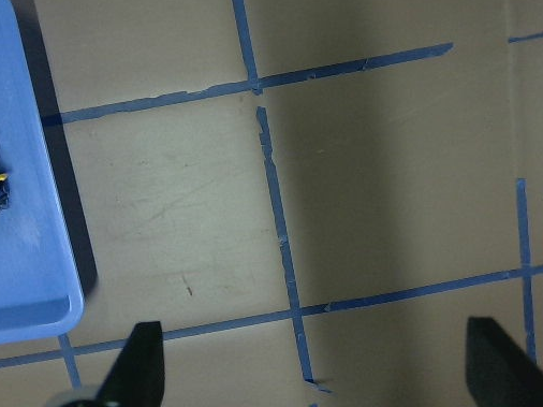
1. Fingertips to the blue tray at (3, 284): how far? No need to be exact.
Roughly 44 cm.
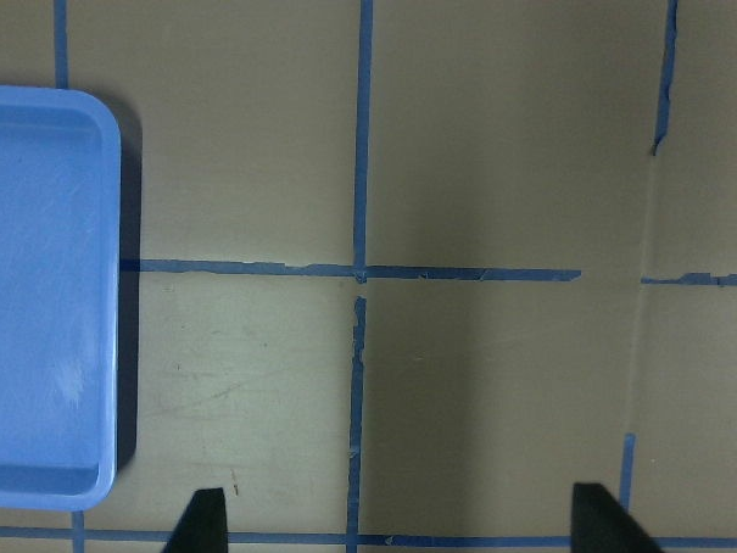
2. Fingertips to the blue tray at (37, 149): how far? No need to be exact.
Roughly 43 cm.
